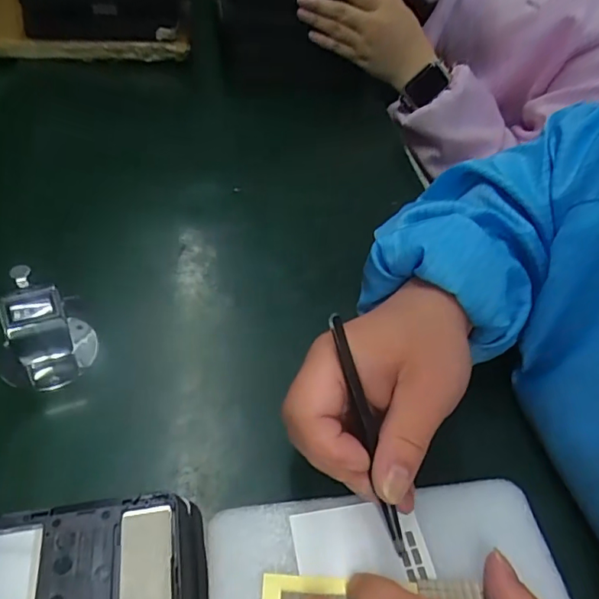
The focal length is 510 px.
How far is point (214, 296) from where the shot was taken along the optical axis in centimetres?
35.4

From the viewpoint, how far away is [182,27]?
0.52 meters

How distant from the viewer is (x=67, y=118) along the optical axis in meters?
0.58

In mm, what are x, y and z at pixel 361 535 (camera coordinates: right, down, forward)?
(30, 115, 249)

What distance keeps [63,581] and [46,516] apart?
2.4 centimetres

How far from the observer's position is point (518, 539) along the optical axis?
10.05 inches

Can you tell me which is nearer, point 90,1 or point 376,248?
point 376,248

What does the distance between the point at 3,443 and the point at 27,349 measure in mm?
49

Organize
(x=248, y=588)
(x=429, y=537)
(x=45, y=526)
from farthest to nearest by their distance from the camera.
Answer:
1. (x=429, y=537)
2. (x=248, y=588)
3. (x=45, y=526)

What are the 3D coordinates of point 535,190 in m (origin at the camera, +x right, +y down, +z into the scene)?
(0.146, -0.067, 0.314)

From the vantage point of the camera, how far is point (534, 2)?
1.612 feet

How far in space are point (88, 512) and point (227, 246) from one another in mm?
240

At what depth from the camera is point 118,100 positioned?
1.877ft

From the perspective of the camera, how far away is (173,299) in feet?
1.14

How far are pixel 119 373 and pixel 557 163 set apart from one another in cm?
29.4

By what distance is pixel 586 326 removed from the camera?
0.26m

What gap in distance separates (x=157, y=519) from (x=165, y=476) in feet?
0.28

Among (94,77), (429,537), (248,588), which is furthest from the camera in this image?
(94,77)

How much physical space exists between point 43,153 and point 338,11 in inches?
14.86

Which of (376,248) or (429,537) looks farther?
(376,248)

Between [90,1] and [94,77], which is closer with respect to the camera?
[90,1]

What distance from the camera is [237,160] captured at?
634 mm

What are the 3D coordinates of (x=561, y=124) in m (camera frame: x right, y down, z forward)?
(0.164, -0.110, 0.319)
